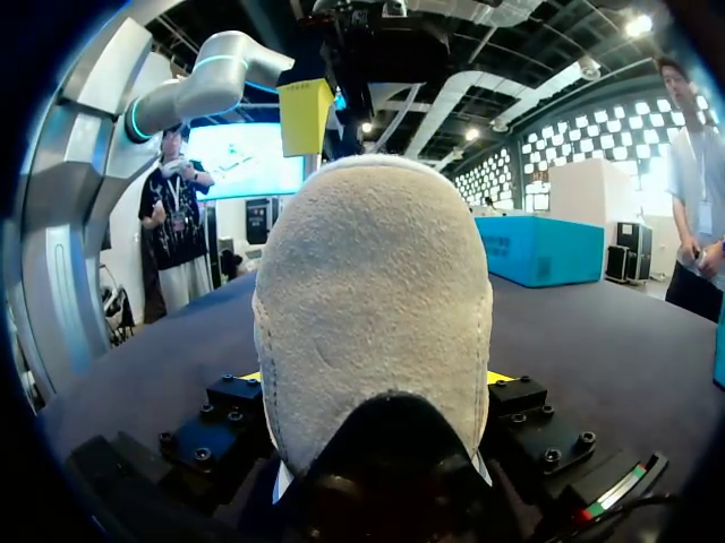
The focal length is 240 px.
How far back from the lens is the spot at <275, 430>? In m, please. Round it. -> 0.06 m from the camera.
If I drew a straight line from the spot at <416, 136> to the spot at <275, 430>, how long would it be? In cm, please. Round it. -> Somewhere around 795 cm.
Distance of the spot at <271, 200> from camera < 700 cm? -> Yes.
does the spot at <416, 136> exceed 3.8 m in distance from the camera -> Yes.
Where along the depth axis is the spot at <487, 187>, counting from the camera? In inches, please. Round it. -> About 255 in.
